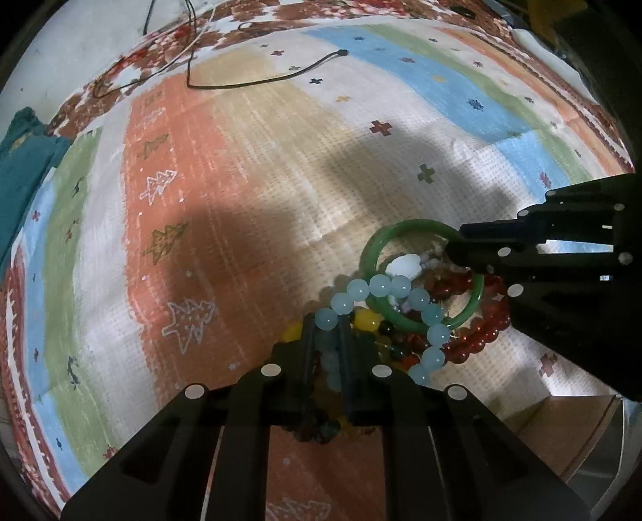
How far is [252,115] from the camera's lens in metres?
0.194

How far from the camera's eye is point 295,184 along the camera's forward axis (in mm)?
162

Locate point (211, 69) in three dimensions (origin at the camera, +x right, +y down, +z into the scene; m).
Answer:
(-0.165, -0.282, 0.245)

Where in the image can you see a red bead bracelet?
[481, 341]

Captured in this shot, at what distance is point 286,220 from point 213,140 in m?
0.117

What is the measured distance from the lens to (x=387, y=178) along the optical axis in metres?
0.161

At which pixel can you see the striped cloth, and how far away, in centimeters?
[240,180], 16.7 centimeters

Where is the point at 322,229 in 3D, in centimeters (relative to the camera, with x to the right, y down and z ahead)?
(-0.2, -2.2, 15.0)

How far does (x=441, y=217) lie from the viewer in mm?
150

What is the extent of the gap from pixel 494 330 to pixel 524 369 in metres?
0.041

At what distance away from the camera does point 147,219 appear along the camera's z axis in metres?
0.158

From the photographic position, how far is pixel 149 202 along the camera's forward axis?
16.3cm

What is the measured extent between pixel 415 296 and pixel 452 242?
44 millimetres

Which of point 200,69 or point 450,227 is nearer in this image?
point 450,227

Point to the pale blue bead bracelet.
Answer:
[384,285]

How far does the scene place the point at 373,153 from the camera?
0.169 meters

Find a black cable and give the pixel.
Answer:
(261,81)

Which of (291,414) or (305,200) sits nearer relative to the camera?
(291,414)

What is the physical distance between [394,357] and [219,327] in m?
0.098

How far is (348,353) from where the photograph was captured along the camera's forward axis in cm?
8.6

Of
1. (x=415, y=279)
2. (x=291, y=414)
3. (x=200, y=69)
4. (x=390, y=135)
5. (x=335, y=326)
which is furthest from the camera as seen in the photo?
(x=200, y=69)
